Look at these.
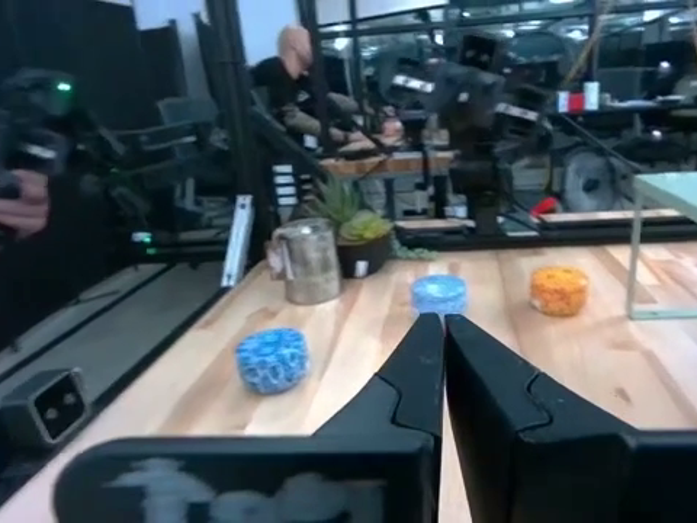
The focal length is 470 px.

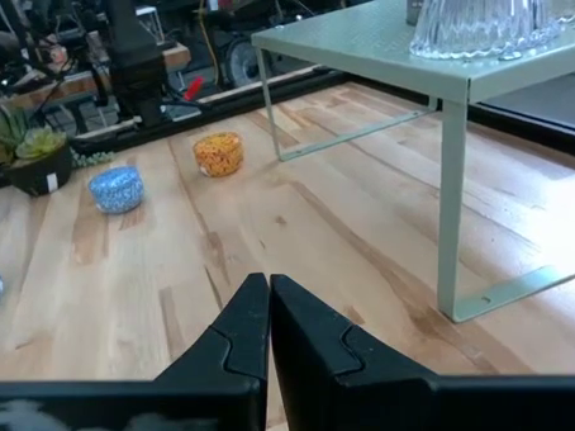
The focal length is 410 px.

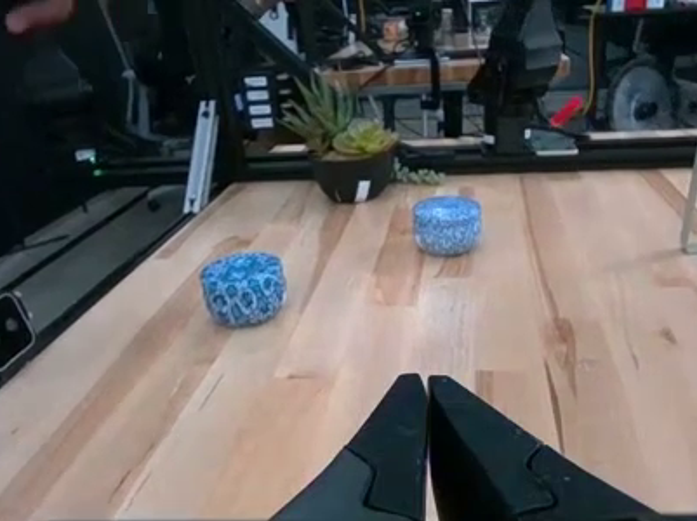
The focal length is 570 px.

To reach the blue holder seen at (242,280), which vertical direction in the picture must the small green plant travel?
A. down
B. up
A. down
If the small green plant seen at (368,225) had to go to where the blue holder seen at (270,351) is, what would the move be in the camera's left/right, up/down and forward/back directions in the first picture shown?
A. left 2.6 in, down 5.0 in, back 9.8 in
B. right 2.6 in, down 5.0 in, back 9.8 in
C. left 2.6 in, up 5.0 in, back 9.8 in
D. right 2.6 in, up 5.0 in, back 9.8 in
A. left 2.6 in, down 5.0 in, back 9.8 in
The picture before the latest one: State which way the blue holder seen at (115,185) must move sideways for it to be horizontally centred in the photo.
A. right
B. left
A. right
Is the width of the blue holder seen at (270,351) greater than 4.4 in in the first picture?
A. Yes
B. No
B. No
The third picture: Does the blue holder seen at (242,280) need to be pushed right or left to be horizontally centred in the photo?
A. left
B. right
B. right
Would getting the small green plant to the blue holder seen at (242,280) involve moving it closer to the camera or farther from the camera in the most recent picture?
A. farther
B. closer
B. closer
